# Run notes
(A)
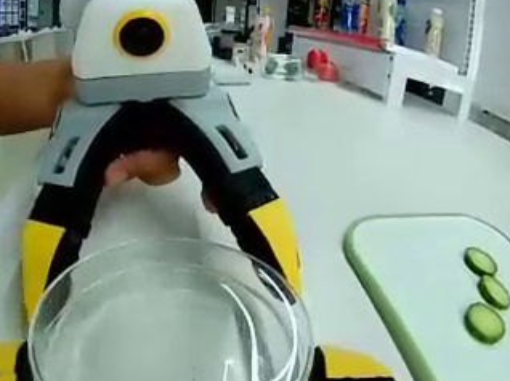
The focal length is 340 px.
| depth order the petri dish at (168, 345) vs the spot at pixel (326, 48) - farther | The spot at pixel (326, 48) |
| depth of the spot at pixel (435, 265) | 218 mm |
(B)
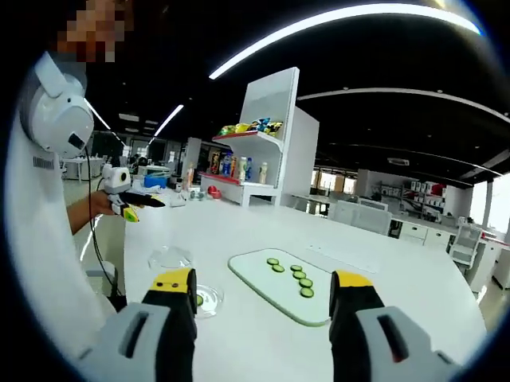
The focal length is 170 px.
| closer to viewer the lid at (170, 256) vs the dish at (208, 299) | The dish |
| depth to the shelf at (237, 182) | 1147 mm |
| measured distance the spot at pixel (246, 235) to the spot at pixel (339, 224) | 699 mm |
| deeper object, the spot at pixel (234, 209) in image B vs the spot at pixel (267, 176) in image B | The spot at pixel (267, 176) in image B |
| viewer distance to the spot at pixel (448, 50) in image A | 953 mm |
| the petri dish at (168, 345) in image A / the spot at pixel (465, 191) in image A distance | 406 mm |
